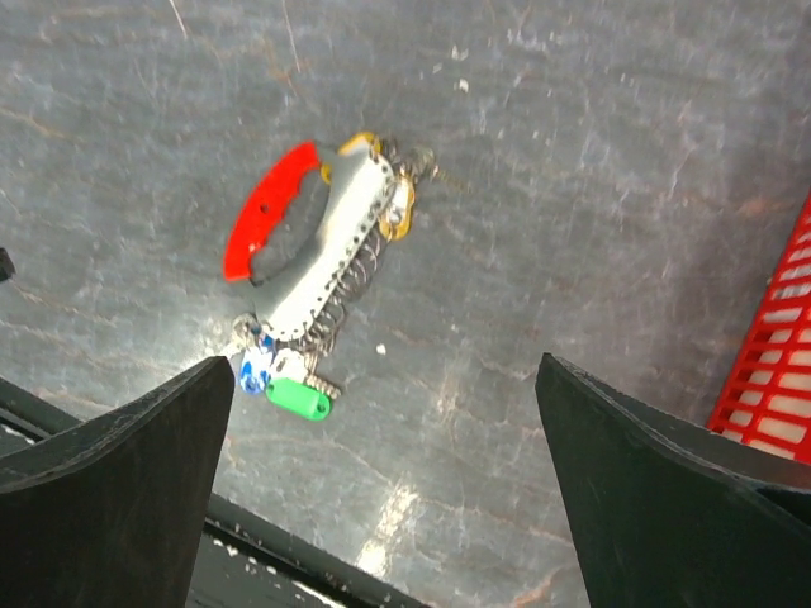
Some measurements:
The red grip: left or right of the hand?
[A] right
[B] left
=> B
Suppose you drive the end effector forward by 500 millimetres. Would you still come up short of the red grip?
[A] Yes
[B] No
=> B
